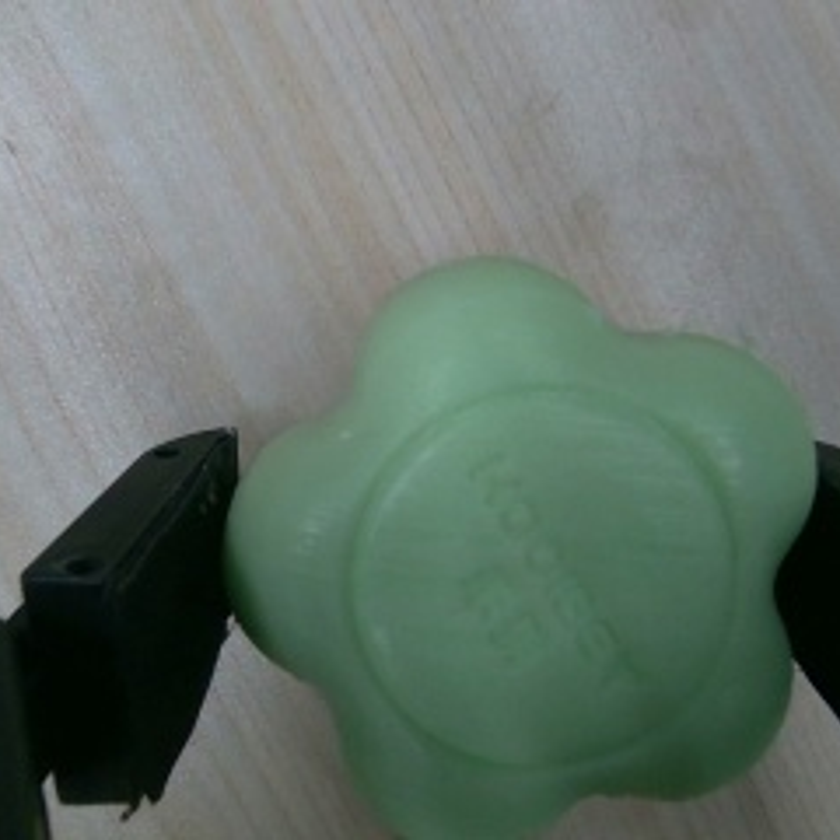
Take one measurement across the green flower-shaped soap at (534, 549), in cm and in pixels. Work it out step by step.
Actual span ≈ 5.4 cm
Opposite edges: (229, 549), (785, 549)
Span in the image = 785 - 229 = 556 px
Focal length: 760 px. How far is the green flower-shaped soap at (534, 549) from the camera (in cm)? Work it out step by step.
Distance from the camera = focal length * actual span / span in the image = 760 * 5.4 / 556 = 7.4 cm
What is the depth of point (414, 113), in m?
0.10
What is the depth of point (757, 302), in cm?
10.9
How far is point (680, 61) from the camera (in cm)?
10.5
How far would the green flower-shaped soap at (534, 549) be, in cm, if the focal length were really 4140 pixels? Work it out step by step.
Distance from the camera = focal length * actual span / span in the image = 4140 * 5.4 / 556 = 40.2 cm
